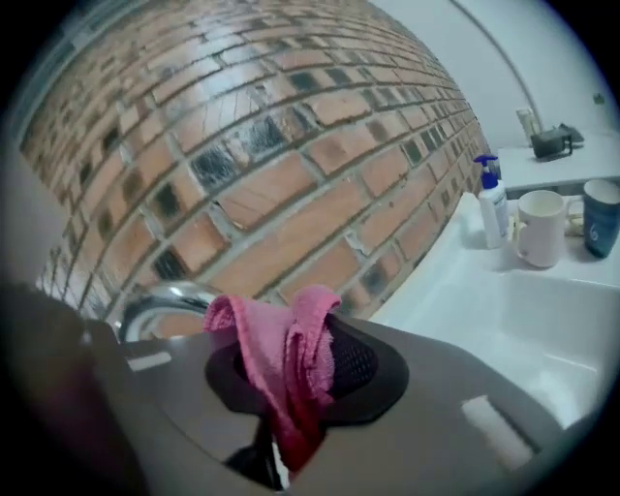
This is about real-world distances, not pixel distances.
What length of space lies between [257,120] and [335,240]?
184mm

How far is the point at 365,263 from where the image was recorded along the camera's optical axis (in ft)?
0.660

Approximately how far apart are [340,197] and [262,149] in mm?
114

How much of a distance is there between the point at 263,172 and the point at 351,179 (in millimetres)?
114

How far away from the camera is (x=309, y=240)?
17.7 cm

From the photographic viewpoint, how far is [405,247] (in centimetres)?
22.2

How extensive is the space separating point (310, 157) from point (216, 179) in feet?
0.378

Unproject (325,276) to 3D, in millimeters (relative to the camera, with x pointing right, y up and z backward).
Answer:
(19, -41, -186)

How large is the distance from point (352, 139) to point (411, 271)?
0.239 meters

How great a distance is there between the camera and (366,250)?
200mm

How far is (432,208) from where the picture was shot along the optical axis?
0.240 meters

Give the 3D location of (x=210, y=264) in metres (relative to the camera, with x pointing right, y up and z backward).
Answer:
(-0.114, -0.023, -0.148)

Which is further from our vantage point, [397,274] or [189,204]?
[397,274]

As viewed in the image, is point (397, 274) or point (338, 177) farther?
point (397, 274)

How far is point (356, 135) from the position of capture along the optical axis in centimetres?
18.3

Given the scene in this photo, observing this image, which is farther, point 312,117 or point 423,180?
point 423,180

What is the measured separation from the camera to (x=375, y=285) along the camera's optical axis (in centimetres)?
21.0

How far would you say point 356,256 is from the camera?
0.643ft

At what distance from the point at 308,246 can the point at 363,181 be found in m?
0.121

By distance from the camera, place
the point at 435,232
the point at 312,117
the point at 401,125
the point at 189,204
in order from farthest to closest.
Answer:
the point at 435,232, the point at 401,125, the point at 312,117, the point at 189,204

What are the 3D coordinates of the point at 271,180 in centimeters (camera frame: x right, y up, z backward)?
(-4.4, 7.5, -15.9)

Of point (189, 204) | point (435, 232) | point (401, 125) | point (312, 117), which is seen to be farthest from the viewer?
point (435, 232)

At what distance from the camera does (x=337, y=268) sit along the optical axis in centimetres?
19.0
